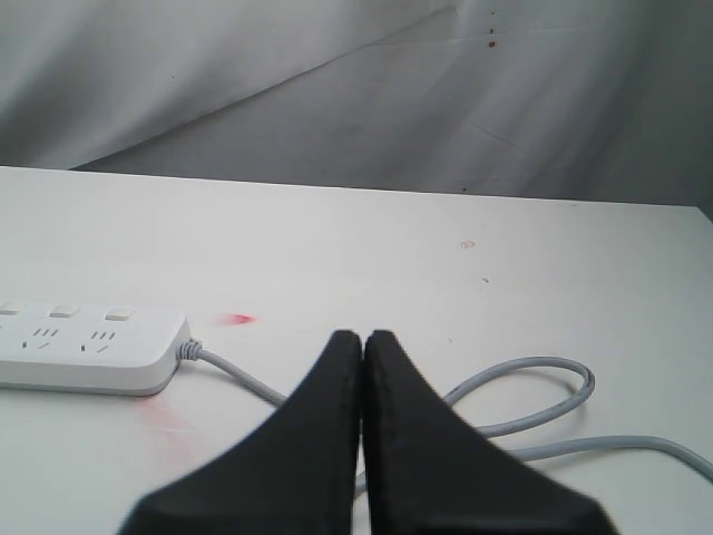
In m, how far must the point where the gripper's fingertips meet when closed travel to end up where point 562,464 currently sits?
0.270

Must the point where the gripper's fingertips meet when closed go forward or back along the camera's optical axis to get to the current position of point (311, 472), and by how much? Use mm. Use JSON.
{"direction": "back", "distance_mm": 57}

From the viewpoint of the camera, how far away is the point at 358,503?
310 millimetres

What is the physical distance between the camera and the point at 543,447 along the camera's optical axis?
34.2cm

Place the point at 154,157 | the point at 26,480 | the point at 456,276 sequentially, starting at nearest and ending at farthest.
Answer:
the point at 26,480 → the point at 456,276 → the point at 154,157

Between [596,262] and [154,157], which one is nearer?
[596,262]

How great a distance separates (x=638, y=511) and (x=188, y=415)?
0.911ft

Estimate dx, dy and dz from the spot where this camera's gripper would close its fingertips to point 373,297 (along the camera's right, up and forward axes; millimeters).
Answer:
(15, -15, 374)

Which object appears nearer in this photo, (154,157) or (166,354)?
(166,354)

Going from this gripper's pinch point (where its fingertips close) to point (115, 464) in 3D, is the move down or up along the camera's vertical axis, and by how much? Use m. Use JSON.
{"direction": "down", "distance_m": 0.098}

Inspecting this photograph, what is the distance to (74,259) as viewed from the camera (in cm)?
54.1

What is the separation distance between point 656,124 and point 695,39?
0.465 feet

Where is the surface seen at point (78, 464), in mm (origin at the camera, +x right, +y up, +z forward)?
(-165, -132, 331)

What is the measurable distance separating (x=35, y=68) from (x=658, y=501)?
1048 millimetres

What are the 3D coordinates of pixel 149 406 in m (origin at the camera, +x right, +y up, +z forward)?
(-0.138, -0.109, 0.372)

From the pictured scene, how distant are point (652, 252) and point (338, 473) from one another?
0.601 meters

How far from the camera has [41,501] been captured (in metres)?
0.308

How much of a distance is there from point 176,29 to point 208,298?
59.8cm

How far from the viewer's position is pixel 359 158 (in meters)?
1.017

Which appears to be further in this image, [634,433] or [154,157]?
[154,157]

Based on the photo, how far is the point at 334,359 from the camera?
0.331 ft

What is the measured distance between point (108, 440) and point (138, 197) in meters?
0.386

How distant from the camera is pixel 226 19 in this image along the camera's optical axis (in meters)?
0.896

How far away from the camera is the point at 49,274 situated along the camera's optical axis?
1.691ft

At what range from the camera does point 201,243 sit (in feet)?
1.883

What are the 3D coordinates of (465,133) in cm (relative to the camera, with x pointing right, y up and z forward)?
(19.6, 19.7, 98.3)

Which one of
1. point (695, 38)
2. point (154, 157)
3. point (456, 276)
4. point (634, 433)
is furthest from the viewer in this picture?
point (154, 157)
